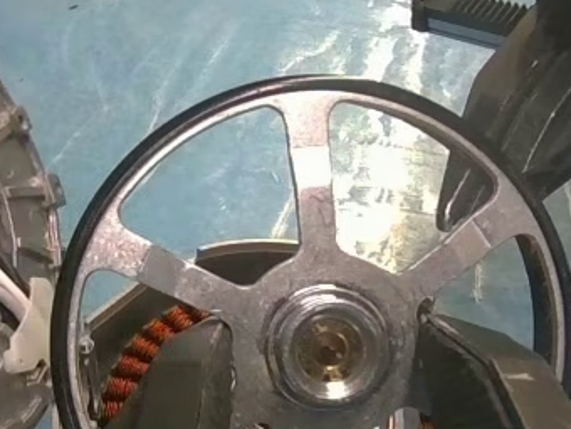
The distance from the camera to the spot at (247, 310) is 4 inches.
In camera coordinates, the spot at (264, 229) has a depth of 9 inches.
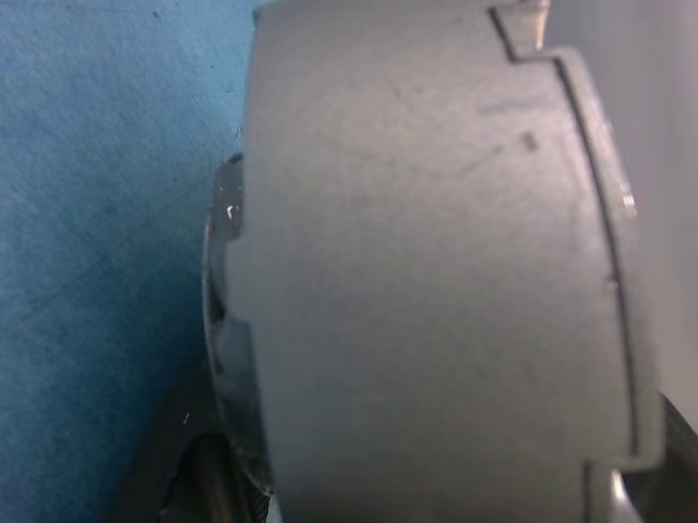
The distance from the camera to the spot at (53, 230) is 3 inches.
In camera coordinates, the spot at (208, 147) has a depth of 5 inches.
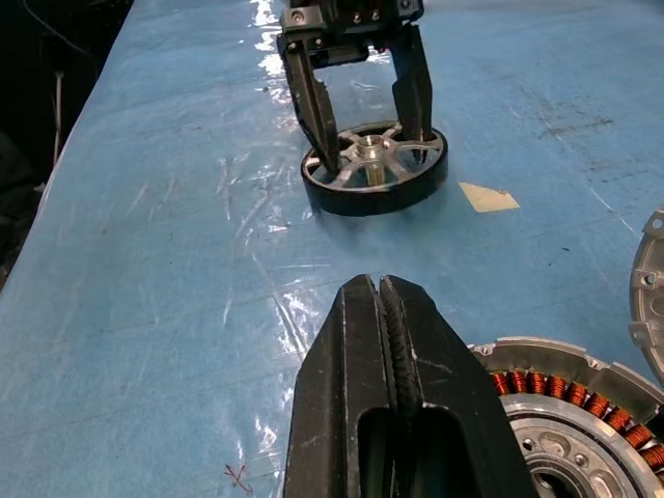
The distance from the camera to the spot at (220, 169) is 11 inches.
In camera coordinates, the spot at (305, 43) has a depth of 8 inches.
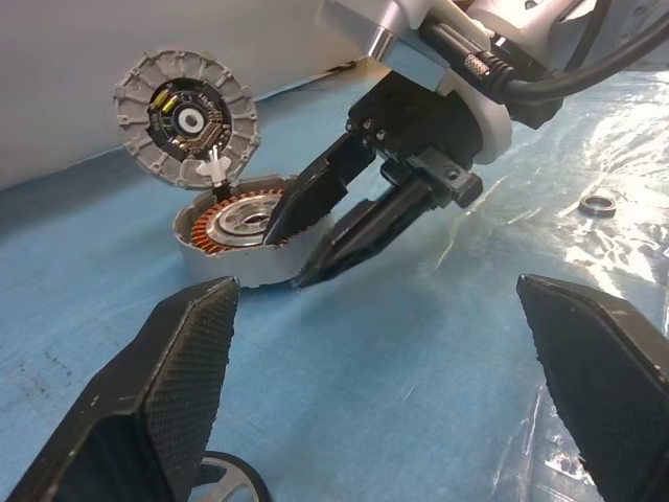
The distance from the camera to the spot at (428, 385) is 7 inches.
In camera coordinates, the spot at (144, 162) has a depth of 10 inches.
